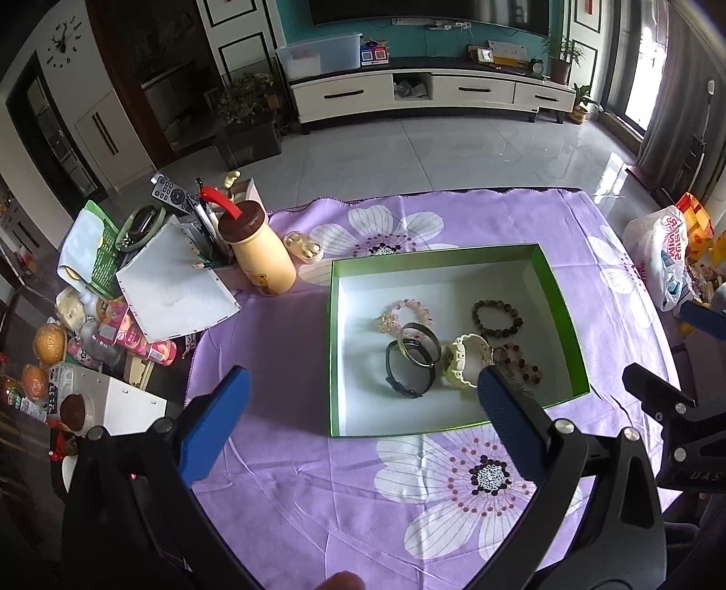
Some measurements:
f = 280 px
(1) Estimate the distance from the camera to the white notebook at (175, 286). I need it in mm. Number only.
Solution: 352
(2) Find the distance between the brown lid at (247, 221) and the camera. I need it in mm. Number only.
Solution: 308
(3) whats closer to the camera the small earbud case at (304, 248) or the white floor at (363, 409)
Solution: white floor
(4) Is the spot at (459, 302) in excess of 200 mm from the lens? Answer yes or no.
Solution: Yes.
